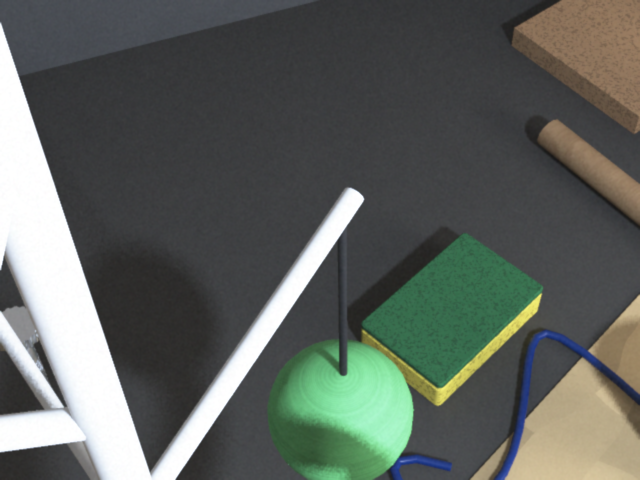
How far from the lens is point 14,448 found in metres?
0.27

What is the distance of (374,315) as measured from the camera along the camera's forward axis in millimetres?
727

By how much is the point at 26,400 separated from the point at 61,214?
1.774 ft

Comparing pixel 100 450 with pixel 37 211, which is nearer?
pixel 37 211

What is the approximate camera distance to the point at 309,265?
14.14 inches

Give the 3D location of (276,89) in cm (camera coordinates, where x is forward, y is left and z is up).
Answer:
(91.3, 3.8, 13.1)

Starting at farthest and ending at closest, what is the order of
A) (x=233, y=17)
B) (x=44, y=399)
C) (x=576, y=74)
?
1. (x=233, y=17)
2. (x=576, y=74)
3. (x=44, y=399)

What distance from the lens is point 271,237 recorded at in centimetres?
81.0

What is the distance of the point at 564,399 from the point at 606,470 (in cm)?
5.6

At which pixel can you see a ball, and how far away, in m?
(340,412), 0.447 m

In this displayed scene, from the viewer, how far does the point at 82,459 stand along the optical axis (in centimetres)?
37.3

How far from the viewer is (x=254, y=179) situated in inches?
33.38

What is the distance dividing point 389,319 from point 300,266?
373 millimetres

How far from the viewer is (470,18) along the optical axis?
0.97 metres

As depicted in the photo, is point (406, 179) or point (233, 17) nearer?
point (406, 179)

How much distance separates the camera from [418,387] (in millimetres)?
716

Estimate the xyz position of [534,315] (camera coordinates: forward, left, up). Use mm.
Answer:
(759, -155, -55)

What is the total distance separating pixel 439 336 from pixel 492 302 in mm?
48
